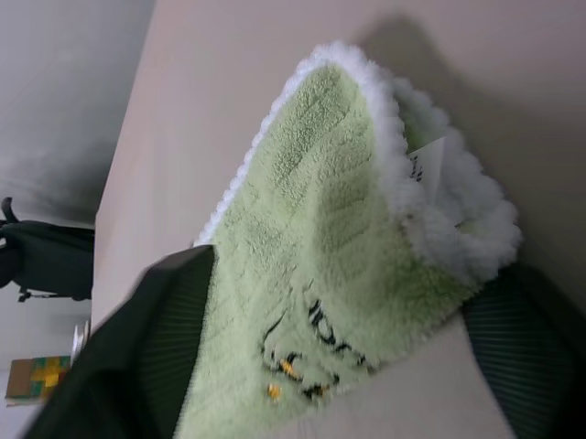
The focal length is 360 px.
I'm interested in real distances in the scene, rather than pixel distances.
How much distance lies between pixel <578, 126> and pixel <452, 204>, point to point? 28 millimeters
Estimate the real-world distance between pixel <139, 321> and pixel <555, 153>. 88 millimeters
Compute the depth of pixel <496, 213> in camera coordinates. 75 millimeters
